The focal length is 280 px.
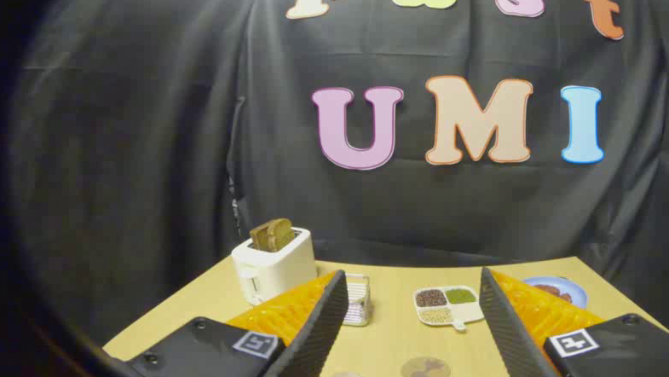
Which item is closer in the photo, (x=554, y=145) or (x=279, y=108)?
(x=554, y=145)

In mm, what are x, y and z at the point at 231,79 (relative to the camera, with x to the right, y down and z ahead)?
(-421, -441, 940)

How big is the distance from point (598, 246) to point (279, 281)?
1.058m

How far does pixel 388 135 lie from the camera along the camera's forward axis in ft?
2.743

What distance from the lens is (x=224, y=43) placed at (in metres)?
0.872

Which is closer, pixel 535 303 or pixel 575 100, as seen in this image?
pixel 535 303

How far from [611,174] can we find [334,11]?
1194mm

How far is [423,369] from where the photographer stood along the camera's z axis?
0.370 metres

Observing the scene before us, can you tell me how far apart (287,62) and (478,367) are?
109.6cm

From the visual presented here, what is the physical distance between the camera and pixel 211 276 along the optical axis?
73.6cm

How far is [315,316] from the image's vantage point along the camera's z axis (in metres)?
0.105

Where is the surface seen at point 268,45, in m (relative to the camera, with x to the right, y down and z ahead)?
(-0.290, -0.581, 0.900)

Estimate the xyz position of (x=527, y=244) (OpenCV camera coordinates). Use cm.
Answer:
(62.4, 23.5, 75.4)

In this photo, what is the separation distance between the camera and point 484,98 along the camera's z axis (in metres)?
0.714

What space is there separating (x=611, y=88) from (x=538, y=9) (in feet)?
1.395

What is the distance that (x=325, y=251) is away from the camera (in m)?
0.990

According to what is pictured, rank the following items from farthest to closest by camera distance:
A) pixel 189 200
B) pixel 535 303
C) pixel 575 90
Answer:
pixel 189 200, pixel 575 90, pixel 535 303

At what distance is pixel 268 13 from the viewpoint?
880mm

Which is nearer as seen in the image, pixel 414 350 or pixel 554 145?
pixel 414 350

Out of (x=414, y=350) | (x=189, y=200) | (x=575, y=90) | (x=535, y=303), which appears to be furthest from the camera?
(x=189, y=200)

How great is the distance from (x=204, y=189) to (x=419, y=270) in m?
0.776

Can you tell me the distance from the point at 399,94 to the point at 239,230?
0.810 m

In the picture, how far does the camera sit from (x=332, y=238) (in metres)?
0.969
